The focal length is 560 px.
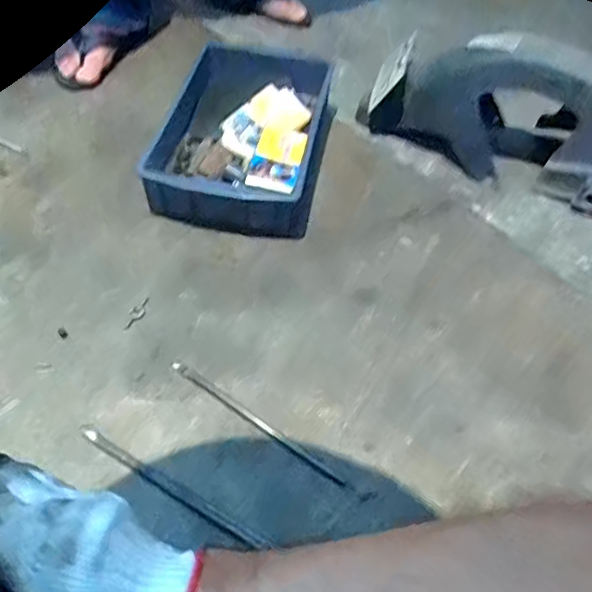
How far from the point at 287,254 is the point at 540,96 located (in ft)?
1.911

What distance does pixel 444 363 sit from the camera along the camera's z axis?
70.6cm

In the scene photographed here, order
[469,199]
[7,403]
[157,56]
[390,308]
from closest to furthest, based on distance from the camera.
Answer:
[7,403] → [390,308] → [469,199] → [157,56]

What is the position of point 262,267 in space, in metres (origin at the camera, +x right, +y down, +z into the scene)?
(-0.047, -0.040, 0.788)

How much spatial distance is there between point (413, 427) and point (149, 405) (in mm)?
316

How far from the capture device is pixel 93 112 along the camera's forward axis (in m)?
1.030

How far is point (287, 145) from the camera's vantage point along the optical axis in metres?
0.913

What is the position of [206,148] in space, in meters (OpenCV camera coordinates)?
(-0.148, -0.246, 0.923)

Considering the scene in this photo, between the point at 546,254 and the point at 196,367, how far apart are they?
0.586 metres

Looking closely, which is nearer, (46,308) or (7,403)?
(7,403)

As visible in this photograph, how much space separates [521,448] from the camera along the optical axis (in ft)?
2.143

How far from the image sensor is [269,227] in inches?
31.76

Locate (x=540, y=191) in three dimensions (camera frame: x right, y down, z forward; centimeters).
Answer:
(43.8, -18.7, 99.4)

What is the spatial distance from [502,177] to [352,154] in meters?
0.275

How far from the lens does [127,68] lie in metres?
1.123

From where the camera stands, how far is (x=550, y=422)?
69.4 centimetres

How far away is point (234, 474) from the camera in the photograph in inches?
24.11

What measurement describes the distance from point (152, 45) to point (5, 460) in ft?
3.613

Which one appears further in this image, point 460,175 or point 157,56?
point 157,56

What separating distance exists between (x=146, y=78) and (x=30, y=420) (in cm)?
76.8

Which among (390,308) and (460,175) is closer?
(390,308)

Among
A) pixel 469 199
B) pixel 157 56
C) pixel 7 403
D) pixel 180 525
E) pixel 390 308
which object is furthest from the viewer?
pixel 157 56

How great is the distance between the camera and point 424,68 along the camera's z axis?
959mm
